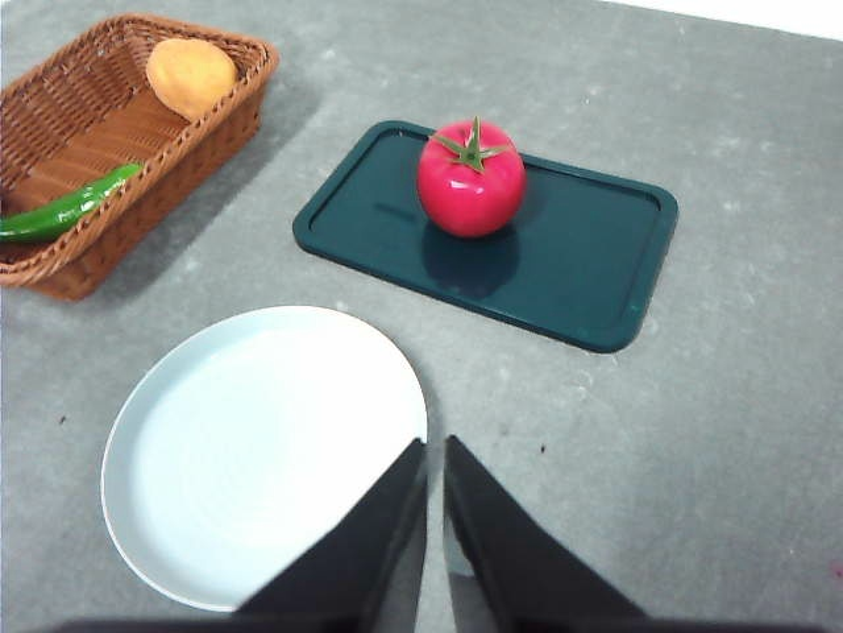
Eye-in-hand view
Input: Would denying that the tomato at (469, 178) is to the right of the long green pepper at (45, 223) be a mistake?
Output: Yes
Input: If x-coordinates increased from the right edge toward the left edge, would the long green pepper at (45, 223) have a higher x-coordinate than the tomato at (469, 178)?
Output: Yes
